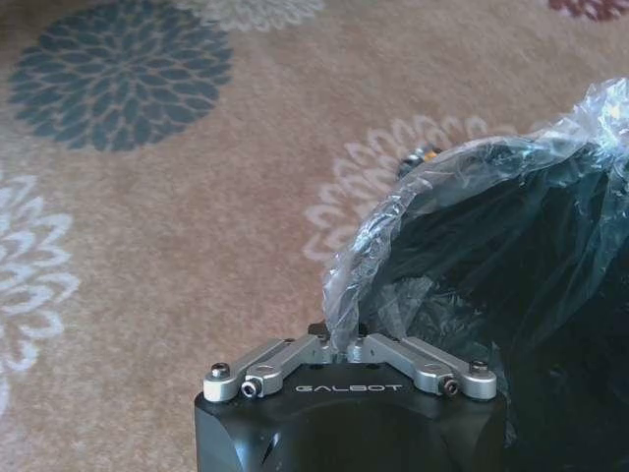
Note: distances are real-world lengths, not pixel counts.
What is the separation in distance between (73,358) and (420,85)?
672 millimetres

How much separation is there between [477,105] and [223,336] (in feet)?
1.838

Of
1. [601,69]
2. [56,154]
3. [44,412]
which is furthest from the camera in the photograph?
[601,69]

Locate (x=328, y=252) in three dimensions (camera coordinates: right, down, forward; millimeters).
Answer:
(18, 15, 538)

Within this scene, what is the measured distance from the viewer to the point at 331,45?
28.29 inches

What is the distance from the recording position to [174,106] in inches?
25.29

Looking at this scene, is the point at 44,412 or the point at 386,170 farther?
the point at 386,170

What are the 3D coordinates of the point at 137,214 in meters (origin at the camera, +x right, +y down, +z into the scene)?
(-0.256, -0.038, 0.552)

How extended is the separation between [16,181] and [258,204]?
364 mm

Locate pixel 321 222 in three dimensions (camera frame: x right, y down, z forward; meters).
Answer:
(0.009, -0.027, 0.557)

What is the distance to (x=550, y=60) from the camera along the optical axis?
0.720m

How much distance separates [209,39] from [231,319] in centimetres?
53.1

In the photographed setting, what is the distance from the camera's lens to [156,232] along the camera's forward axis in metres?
0.541

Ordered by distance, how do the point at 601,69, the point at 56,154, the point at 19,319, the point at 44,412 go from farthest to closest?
the point at 601,69 > the point at 56,154 > the point at 19,319 > the point at 44,412

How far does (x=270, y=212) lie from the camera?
56.1 cm

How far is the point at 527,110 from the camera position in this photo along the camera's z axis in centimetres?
66.4

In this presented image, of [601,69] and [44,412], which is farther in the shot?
[601,69]

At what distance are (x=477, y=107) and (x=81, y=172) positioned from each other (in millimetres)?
650

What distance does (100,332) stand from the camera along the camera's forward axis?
1.575 feet

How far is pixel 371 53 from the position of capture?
0.713 m

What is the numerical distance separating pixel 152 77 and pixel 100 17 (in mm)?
201

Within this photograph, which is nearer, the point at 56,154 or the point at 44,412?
the point at 44,412

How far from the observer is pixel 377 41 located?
72.7 cm
